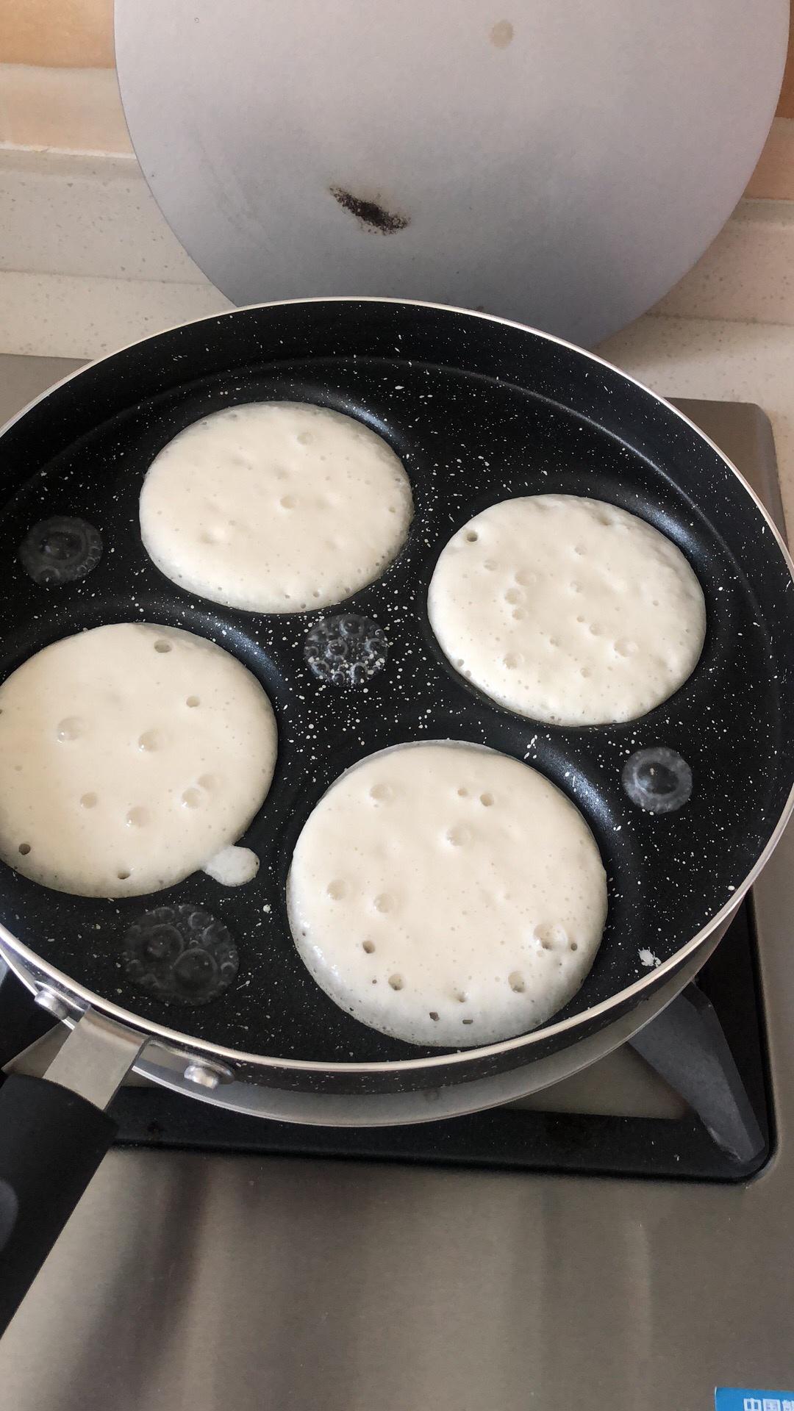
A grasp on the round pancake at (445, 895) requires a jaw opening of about 0.094 metres.
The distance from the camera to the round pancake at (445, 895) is 0.439 metres.
